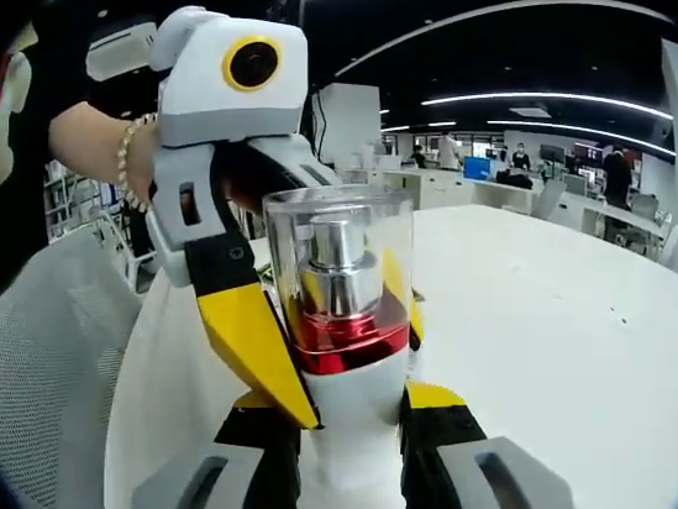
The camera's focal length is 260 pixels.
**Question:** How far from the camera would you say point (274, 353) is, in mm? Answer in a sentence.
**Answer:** It's 76 mm away.

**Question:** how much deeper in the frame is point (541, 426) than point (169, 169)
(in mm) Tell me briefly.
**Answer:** Just about 27 mm.

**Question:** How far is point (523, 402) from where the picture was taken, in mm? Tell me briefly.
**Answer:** About 151 mm.

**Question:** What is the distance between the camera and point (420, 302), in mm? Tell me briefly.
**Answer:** Estimated at 325 mm.

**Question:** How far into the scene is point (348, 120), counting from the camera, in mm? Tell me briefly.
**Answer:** Around 4530 mm.

